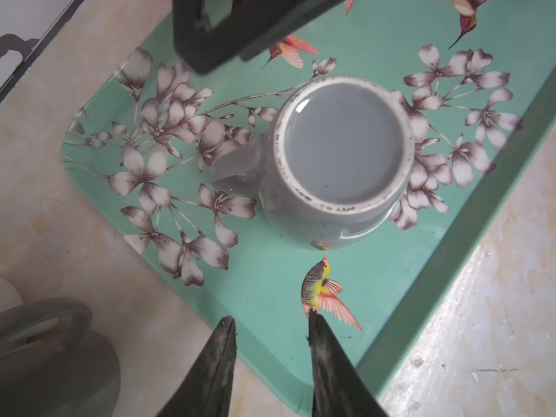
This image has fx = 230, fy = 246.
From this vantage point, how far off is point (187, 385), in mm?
63
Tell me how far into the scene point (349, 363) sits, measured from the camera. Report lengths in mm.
72
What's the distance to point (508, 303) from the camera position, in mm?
181
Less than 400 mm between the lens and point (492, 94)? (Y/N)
Y
